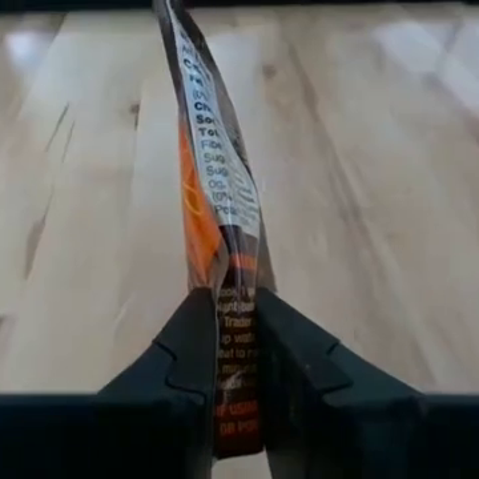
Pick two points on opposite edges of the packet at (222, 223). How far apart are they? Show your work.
Actual span ≈ 1.9 cm
Opposite edges: (185, 229), (261, 218)
Apparent span = sqrt((261 - 185)^2 + (229 - 218)^2) = 77 px
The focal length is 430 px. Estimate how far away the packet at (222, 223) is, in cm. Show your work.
Depth = focal length * actual span / apparent span = 430 * 1.9 / 77 = 10.6 cm
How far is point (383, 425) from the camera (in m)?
0.04
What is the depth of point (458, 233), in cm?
21.8
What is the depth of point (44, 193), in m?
0.25
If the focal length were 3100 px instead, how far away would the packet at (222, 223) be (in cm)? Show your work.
Depth = focal length * actual span / apparent span = 3100 * 1.9 / 77 = 76.5 cm
